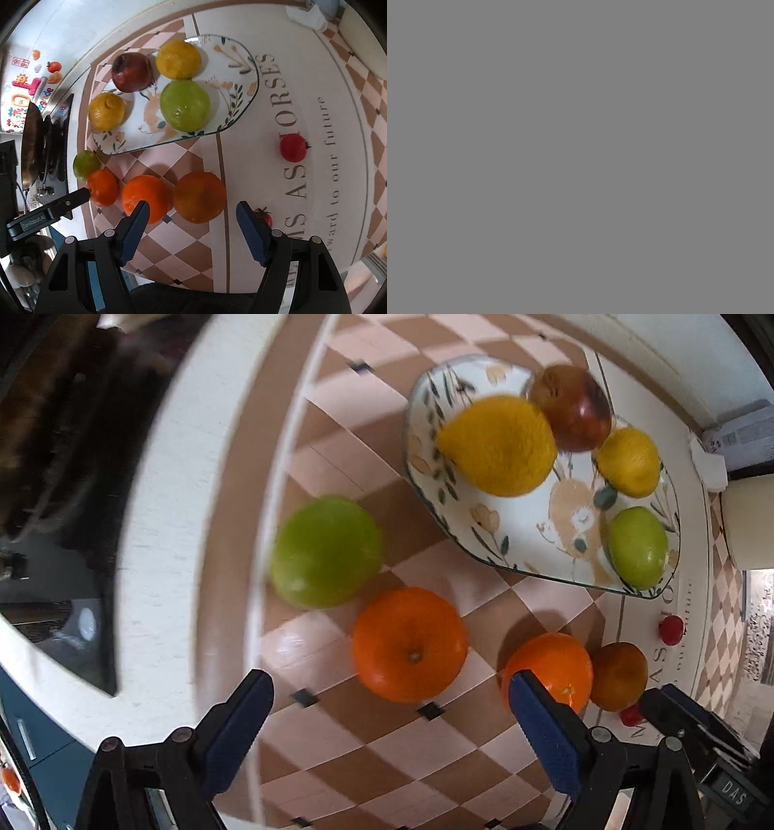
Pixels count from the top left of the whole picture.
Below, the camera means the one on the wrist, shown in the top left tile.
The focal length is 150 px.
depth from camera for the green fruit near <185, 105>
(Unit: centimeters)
13.5
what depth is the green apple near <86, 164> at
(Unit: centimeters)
21.6
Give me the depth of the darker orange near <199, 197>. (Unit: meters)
0.131
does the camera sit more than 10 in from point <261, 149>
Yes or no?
no
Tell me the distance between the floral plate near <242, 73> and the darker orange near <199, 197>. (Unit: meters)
0.152
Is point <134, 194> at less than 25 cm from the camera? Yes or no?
yes
